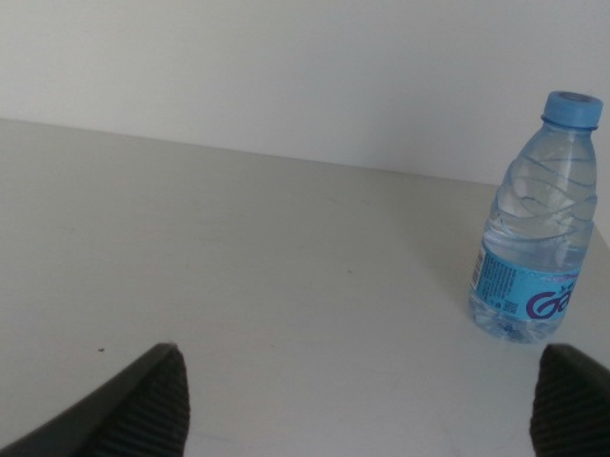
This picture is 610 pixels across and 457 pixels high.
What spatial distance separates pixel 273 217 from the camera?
0.525 m

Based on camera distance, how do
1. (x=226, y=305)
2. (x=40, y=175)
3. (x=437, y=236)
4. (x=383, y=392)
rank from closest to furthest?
1. (x=383, y=392)
2. (x=226, y=305)
3. (x=437, y=236)
4. (x=40, y=175)

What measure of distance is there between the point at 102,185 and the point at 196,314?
22.5cm

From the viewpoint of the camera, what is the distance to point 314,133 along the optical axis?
636mm

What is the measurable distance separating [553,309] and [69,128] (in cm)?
56.3

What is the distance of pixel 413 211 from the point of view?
0.562m

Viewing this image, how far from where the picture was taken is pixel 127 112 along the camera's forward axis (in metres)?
0.656

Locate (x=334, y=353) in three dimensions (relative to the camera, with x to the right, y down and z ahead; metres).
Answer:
(0.019, 0.080, 0.365)

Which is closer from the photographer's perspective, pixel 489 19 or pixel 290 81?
pixel 489 19

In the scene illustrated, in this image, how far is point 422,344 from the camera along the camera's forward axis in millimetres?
380

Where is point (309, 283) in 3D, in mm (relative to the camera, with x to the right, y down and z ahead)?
(3, 42, 433)

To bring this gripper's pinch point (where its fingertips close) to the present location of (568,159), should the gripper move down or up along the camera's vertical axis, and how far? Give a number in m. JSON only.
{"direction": "up", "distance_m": 0.073}

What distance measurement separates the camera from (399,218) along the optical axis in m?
0.545

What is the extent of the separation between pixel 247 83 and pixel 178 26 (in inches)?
3.47

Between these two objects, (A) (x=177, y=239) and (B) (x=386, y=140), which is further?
(B) (x=386, y=140)

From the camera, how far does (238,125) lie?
0.644 metres

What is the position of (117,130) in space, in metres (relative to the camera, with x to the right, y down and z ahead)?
(-0.215, -0.113, 0.669)

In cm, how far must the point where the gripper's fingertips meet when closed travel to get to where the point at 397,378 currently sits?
24.2

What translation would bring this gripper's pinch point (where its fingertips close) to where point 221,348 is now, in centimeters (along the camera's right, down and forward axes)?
(-6.4, 4.2, 24.2)

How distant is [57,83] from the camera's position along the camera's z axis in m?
0.652

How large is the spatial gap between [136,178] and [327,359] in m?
0.311

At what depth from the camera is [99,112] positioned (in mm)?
661

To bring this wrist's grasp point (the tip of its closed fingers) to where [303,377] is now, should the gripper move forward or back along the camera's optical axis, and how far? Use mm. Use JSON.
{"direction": "forward", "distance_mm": 224}

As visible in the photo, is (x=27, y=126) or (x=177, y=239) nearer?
(x=177, y=239)

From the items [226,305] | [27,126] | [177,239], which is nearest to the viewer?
[226,305]

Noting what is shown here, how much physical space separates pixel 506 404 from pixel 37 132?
22.52 inches

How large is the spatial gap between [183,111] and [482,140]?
0.328m
